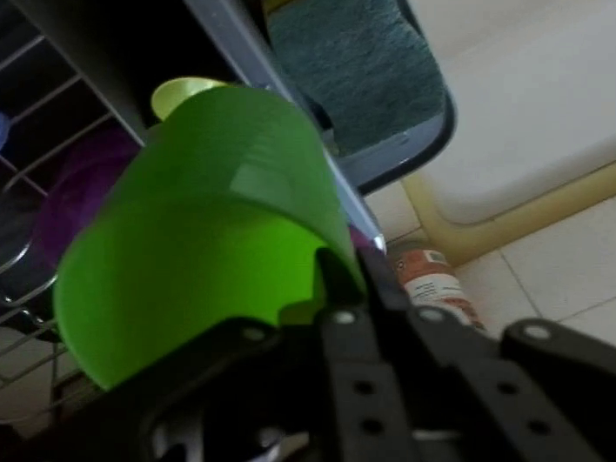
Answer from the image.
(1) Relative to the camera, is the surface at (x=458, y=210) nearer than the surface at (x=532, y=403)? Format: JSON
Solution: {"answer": false}
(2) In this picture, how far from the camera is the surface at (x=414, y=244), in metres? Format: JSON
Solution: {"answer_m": 0.591}
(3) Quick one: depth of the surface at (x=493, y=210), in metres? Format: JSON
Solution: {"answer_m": 0.633}
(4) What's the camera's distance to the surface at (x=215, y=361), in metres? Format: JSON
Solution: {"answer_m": 0.110}
